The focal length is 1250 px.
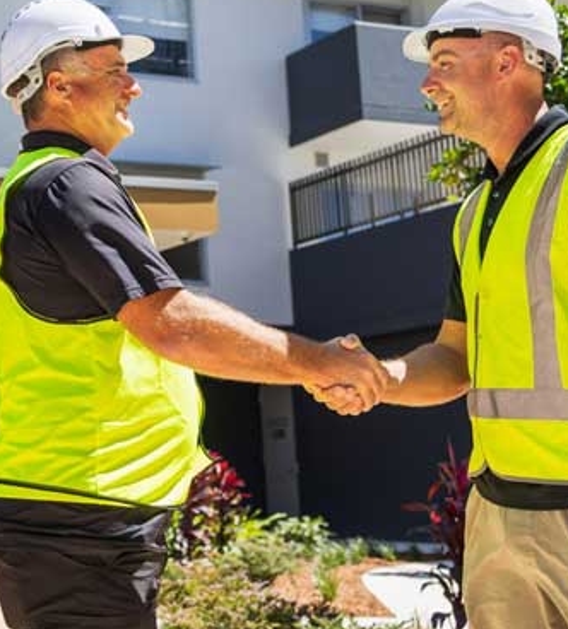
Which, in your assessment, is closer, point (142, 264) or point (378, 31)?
point (142, 264)

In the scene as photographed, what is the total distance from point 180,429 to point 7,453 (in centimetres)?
40

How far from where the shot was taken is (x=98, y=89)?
3.09m

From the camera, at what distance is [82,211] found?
8.95 ft

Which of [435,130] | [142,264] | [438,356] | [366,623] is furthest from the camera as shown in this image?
[435,130]

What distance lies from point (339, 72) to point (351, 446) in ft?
20.0

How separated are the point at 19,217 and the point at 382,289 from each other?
1614 cm

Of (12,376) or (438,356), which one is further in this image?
(438,356)

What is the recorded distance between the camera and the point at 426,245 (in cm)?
1800

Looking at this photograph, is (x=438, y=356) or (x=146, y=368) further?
(x=438, y=356)

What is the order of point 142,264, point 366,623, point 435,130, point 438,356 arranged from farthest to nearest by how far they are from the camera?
point 435,130
point 366,623
point 438,356
point 142,264

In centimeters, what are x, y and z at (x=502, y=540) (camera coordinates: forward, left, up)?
(288, -50, -52)

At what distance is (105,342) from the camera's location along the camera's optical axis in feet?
9.15

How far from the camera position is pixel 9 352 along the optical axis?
286cm

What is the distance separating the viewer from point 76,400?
8.99 feet

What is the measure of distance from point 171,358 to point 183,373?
35 centimetres

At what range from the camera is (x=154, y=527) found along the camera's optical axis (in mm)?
2789

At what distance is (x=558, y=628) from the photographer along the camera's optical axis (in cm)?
283

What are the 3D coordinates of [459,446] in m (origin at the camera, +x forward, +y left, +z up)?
(17.34, -2.43, -1.84)

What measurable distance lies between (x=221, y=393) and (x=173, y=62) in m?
5.58

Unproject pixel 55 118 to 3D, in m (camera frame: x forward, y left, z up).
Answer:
(3.08, 0.56, 0.48)

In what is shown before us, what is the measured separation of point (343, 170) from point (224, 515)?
8.54m

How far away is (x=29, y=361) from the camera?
2.81 metres
